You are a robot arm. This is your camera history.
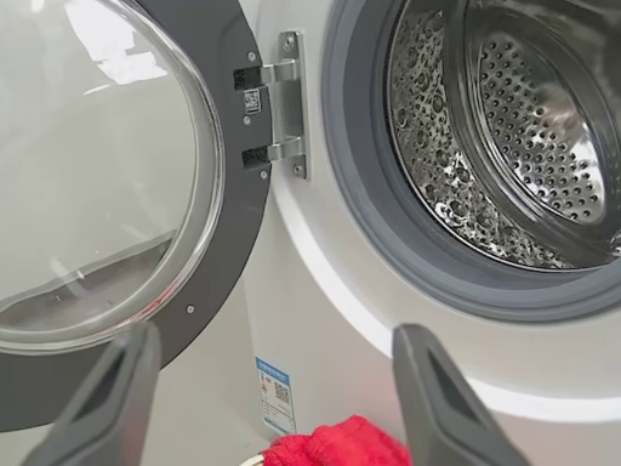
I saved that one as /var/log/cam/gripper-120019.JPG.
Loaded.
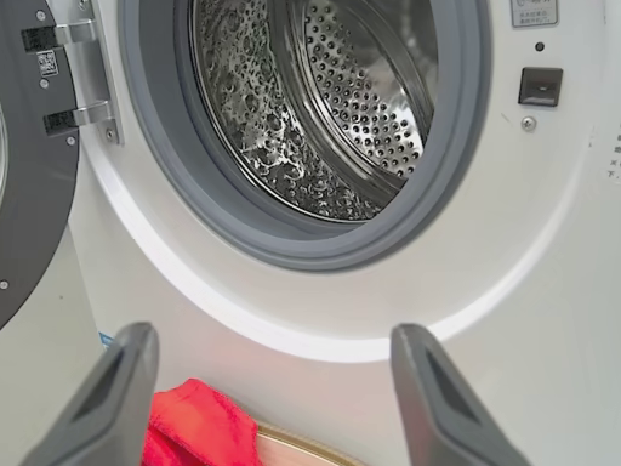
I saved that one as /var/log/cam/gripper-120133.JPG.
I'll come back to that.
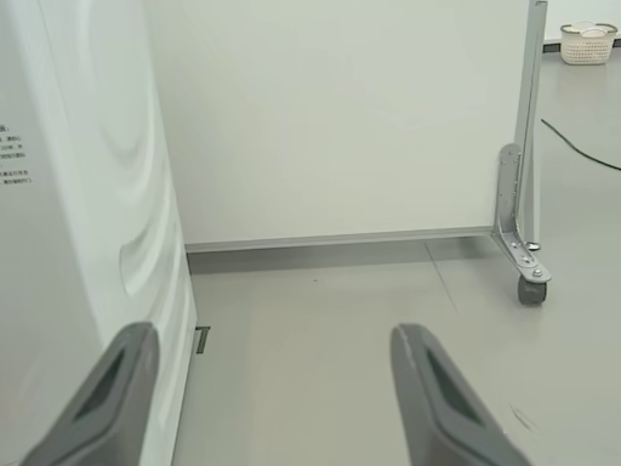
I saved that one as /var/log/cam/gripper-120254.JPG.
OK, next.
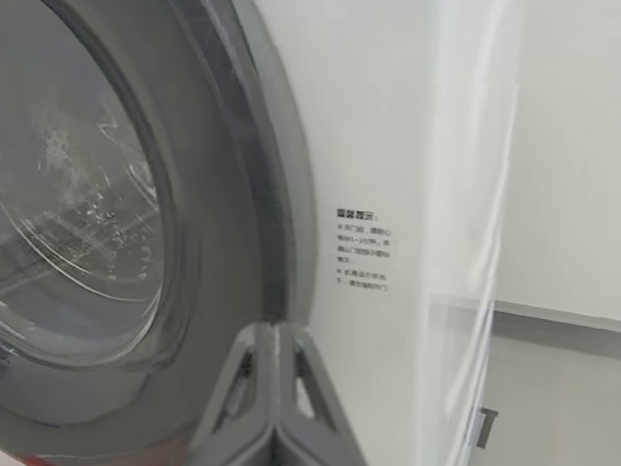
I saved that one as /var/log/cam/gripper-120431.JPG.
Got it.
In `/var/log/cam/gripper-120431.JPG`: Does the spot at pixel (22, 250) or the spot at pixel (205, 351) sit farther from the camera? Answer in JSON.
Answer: {"estimate": "spot at pixel (22, 250)"}
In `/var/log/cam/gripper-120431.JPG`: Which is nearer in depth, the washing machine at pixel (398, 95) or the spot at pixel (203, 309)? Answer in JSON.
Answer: {"estimate": "washing machine at pixel (398, 95)"}
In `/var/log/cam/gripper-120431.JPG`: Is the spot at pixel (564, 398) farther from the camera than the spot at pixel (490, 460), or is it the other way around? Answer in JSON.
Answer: {"estimate": "spot at pixel (564, 398)"}
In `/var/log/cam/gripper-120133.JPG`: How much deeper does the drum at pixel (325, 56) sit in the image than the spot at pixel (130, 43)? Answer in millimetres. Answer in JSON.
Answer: {"estimate_mm": 325}
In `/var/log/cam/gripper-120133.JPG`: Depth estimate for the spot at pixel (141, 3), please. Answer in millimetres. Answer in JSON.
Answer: {"estimate_mm": 533}
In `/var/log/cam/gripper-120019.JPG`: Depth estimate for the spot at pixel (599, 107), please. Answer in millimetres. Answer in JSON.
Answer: {"estimate_mm": 796}
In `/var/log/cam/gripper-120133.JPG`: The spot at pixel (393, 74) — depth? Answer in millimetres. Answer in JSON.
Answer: {"estimate_mm": 823}
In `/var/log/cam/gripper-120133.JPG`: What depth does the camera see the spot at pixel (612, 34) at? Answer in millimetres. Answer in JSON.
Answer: {"estimate_mm": 340}
